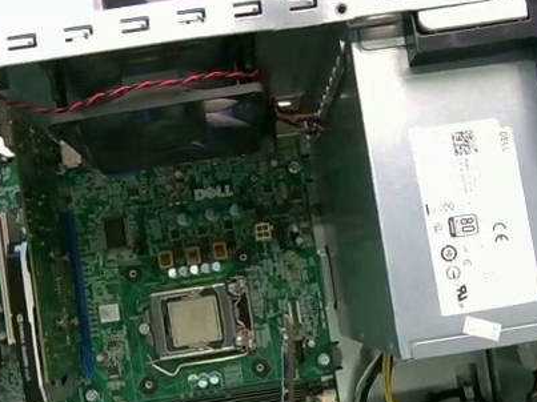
I'm wondering whether the white barcode sticker at <468, 168> is less wide than 2 cm.
=> no
At what distance from the camera does the motherboard appear (cm)?
=> 35.4
Depth reading at the white barcode sticker at <468, 168> (cm)?
=> 21.8
Determine the length of the white barcode sticker at <468, 168>. (Unit: cm)
=> 7.6
